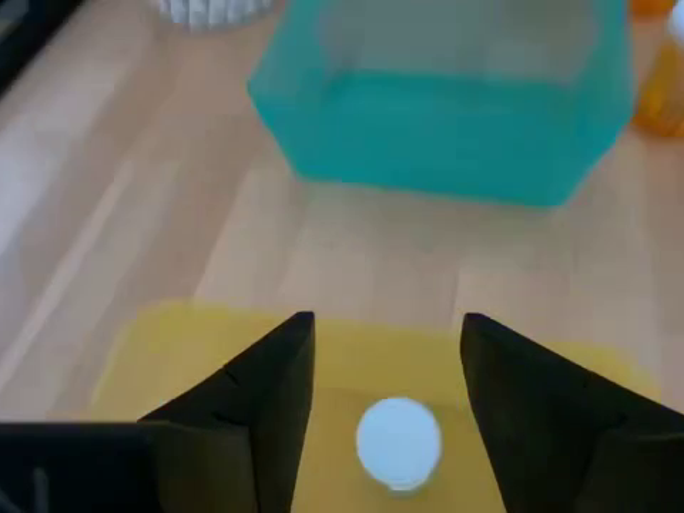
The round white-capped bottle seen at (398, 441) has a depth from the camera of 14 centimeters.
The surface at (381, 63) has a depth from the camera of 33 centimeters.
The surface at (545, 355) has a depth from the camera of 8 centimeters.
